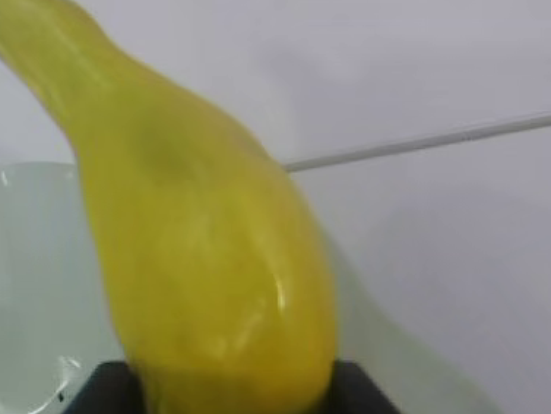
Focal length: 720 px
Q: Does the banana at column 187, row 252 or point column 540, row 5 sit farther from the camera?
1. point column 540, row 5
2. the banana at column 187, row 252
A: 1.
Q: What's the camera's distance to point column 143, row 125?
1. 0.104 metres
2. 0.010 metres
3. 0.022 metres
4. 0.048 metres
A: 1.
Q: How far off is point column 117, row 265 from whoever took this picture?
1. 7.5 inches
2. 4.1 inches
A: 2.
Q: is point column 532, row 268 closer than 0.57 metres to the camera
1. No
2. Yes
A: 2.
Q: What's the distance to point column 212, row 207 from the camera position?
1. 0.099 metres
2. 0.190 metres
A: 1.
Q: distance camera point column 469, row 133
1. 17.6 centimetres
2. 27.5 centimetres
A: 2.
